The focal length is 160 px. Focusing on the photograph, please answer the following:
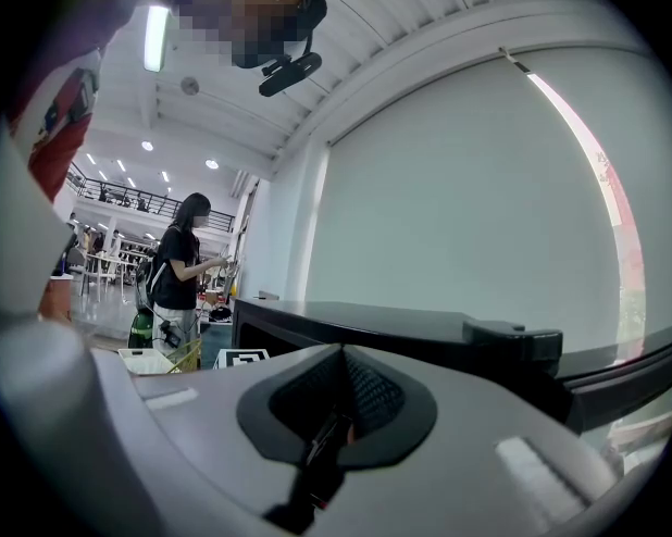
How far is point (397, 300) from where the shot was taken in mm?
721

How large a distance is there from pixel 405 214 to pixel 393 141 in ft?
1.883

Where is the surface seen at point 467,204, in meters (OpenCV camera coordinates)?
(0.539, -0.263, 0.536)

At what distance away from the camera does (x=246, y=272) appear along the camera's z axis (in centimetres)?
243.9

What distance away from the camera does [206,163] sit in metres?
4.811

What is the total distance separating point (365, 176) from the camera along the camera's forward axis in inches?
40.00

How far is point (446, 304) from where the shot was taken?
1.832 ft

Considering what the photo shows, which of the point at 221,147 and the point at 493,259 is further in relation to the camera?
the point at 221,147

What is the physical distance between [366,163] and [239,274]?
2.732 metres

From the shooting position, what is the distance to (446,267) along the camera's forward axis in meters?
0.580

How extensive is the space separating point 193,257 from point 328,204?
1101mm

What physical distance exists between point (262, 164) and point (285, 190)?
3.256ft

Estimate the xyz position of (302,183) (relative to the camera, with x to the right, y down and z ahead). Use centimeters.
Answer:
(-29.3, -74.1, 131.7)

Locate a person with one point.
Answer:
(183, 269)

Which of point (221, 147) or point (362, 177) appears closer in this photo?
point (362, 177)

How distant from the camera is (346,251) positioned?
1031 mm

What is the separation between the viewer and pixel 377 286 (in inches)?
32.04

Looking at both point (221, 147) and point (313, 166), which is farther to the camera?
point (221, 147)
